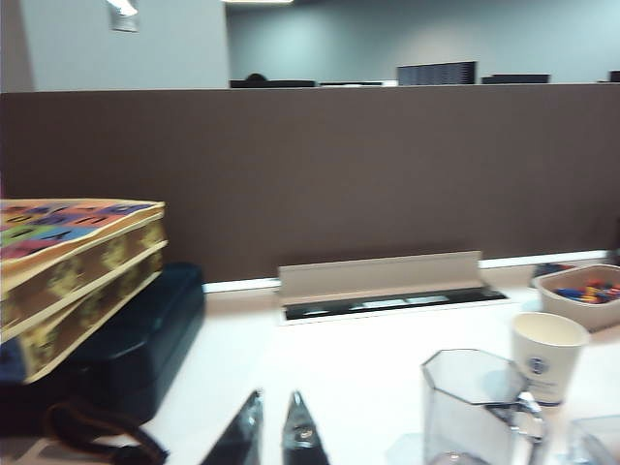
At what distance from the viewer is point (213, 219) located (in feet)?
2.425

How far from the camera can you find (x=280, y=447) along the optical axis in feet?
1.387

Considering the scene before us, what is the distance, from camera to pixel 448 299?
73.1cm

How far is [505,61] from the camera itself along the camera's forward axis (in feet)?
14.585

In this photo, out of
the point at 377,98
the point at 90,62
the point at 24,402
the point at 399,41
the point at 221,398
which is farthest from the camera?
the point at 399,41

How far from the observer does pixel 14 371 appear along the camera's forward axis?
14.85 inches

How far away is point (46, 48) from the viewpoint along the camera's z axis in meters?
1.637

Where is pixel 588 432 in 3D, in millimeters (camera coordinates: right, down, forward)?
(228, 168, 372)

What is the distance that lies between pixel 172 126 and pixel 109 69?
4.691 feet

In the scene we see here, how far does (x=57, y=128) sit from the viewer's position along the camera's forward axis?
0.660 meters

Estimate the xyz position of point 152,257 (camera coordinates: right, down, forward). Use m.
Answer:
(-0.222, 0.032, 0.590)

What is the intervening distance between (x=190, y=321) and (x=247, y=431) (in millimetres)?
528

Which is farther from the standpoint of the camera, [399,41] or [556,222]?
[399,41]

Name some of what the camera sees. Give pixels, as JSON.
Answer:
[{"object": "clear glass", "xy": [475, 408]}]

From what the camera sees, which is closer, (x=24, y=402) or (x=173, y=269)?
(x=24, y=402)

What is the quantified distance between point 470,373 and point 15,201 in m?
0.609

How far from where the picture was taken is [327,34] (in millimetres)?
4328

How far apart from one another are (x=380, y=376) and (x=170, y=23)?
2038 mm
